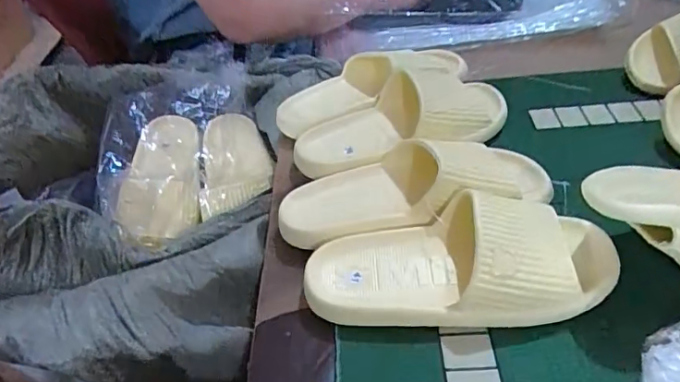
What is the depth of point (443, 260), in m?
0.409
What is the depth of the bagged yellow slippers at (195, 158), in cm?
69.6
